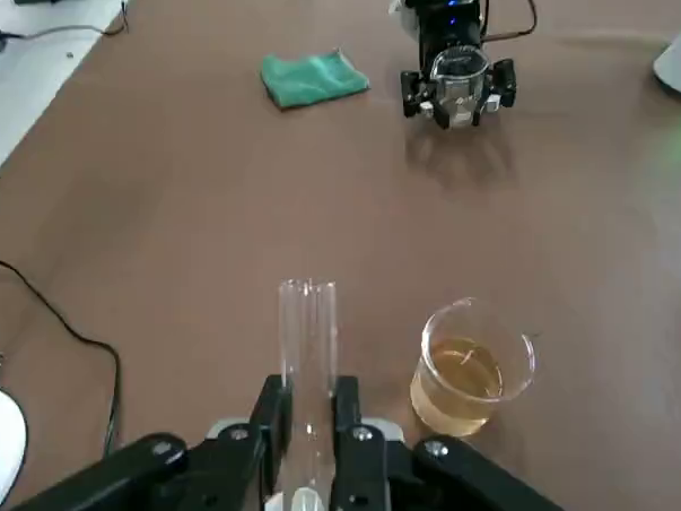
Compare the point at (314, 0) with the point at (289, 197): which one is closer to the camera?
the point at (289, 197)

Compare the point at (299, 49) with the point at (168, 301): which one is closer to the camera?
the point at (168, 301)

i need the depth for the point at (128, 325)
Maybe 42.1 cm.

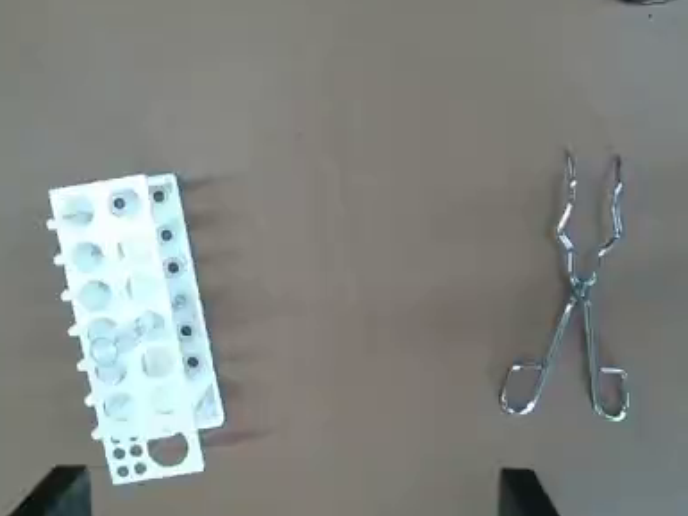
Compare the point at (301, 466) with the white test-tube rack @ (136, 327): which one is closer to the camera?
the white test-tube rack @ (136, 327)

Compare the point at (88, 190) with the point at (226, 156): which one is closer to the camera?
the point at (88, 190)

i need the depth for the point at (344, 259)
Maybe 58.6 cm.

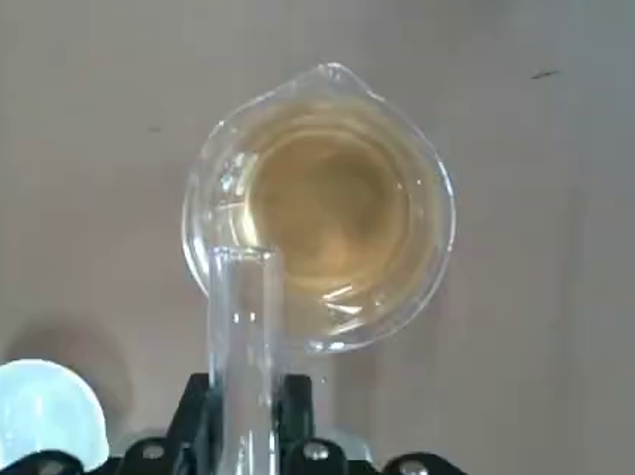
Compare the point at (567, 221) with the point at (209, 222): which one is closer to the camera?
the point at (209, 222)

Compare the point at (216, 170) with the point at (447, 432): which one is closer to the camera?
the point at (216, 170)

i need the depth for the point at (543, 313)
Maybe 26.5 cm.

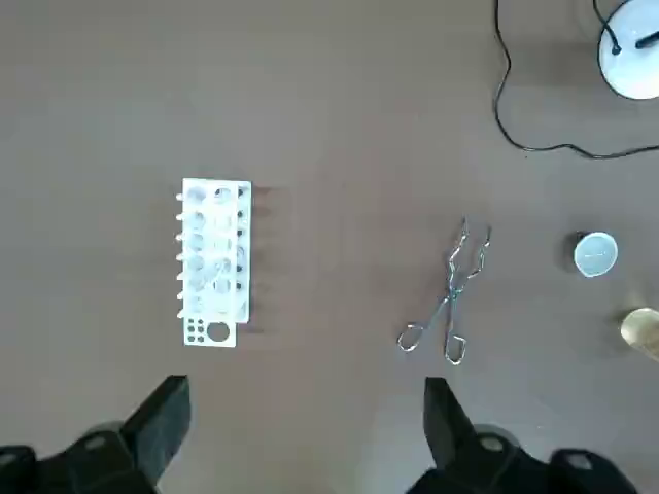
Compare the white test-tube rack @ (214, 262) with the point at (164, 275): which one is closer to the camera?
the white test-tube rack @ (214, 262)

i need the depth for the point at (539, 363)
Maybe 65.5 cm.

